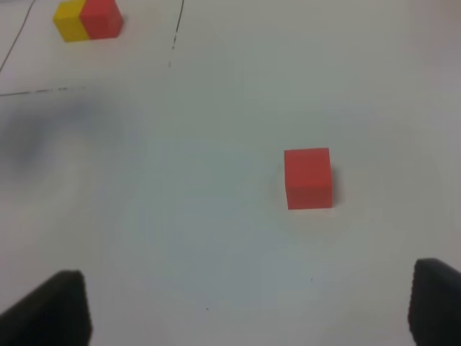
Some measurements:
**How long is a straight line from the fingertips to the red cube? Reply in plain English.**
It's 22.8cm.

